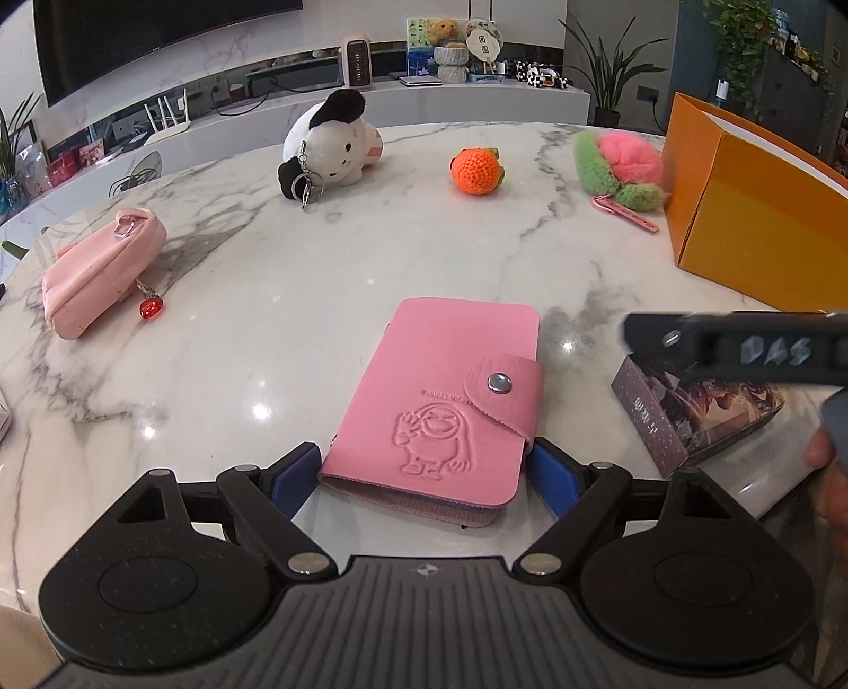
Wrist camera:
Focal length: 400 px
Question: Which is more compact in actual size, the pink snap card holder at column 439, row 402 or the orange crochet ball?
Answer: the orange crochet ball

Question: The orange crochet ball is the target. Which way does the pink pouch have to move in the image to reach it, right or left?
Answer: right

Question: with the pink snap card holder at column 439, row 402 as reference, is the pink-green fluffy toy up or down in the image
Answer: up

